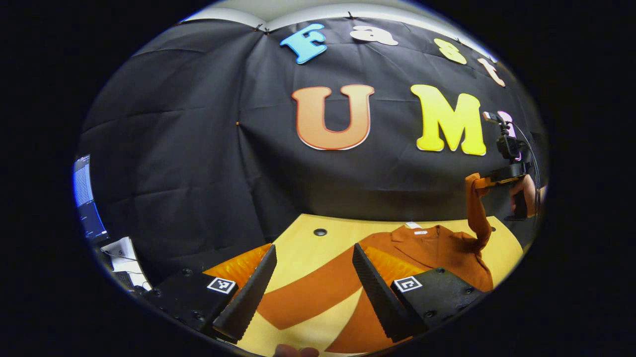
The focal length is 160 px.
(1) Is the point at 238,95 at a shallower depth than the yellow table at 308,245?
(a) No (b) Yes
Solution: a
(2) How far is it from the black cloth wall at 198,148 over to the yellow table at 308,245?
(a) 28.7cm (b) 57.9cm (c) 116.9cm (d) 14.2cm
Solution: b
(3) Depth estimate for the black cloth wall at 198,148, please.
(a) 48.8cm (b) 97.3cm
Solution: a
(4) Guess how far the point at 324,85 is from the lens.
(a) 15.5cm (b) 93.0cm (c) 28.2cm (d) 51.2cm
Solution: d
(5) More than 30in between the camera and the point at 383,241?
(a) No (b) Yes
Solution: a
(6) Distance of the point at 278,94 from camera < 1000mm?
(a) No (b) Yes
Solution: b
